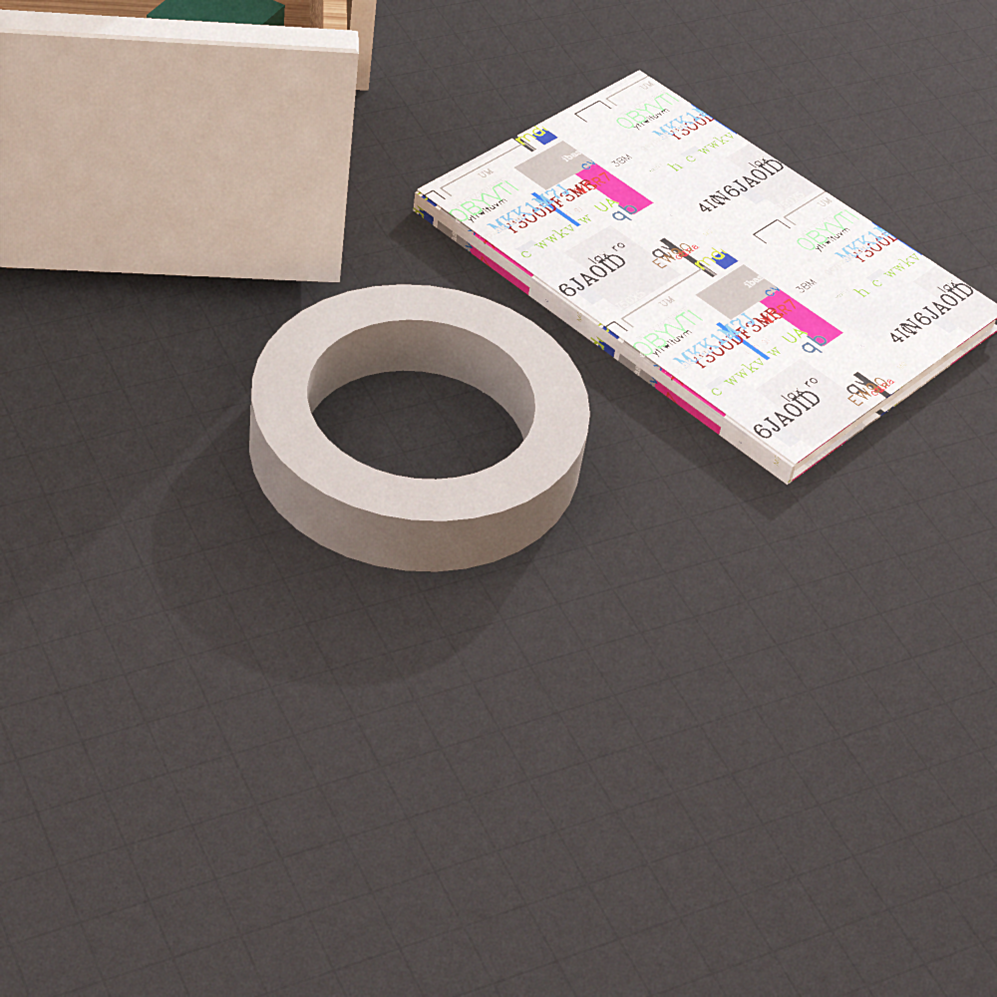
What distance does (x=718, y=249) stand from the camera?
2.738ft

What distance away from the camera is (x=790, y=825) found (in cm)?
66.7

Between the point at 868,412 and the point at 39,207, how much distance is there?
0.30 meters

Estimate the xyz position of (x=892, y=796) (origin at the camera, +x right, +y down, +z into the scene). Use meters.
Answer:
(0.120, 0.090, 0.679)

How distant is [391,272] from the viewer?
0.82 m

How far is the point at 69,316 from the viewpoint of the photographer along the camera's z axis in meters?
0.78

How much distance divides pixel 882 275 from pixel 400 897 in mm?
329

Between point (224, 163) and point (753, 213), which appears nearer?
point (224, 163)

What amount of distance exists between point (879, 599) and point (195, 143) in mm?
273

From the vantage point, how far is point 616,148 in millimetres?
871

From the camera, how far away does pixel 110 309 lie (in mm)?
788

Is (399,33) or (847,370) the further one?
(399,33)

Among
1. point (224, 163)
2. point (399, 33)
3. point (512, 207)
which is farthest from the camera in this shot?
point (399, 33)

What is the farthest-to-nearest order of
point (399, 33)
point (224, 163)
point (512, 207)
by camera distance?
point (399, 33) > point (512, 207) > point (224, 163)

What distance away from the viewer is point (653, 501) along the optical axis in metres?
0.75

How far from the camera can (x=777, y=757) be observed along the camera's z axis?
684mm

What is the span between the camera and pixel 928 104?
93.2 cm

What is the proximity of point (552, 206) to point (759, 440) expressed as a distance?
0.14 m

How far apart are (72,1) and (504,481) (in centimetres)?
31.1

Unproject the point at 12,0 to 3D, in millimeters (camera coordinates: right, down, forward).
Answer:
(-193, -198, 888)

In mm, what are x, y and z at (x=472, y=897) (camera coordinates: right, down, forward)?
(-8, 114, 636)

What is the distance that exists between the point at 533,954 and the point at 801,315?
0.946ft

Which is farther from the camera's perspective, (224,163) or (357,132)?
(357,132)
